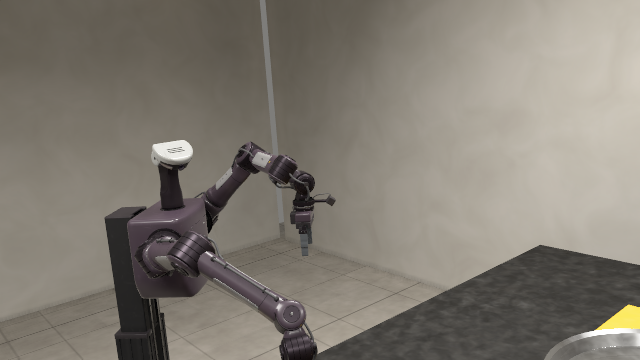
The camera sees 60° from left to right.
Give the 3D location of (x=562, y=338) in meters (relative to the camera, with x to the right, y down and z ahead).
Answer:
(0.754, 0.493, 1.722)

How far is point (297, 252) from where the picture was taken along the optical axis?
17.694ft

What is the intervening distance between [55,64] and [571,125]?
3735 mm

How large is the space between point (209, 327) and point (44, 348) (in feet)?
3.639

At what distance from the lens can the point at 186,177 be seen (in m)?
5.129

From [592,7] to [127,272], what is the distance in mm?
2789

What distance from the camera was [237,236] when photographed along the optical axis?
5.560 m

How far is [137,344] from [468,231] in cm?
273.9

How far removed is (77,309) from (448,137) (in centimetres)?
316.8

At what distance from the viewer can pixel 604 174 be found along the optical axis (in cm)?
318.7

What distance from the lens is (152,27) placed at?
187.87 inches

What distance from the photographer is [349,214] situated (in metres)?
4.957

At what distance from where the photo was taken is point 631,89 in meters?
2.997

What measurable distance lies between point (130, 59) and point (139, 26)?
0.962 feet

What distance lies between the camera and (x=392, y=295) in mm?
4235

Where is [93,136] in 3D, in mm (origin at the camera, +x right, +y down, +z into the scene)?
(-1860, -357, 4549)

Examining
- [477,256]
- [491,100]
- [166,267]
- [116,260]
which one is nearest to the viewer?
[166,267]

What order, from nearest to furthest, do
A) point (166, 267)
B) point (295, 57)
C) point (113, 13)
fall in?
point (166, 267), point (113, 13), point (295, 57)

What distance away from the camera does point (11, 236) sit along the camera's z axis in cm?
423.4

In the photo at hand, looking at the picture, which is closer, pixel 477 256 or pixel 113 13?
pixel 477 256

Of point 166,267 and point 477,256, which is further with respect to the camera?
point 477,256

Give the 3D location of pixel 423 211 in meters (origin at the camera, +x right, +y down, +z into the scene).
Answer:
(0.800, 0.244, 4.285)
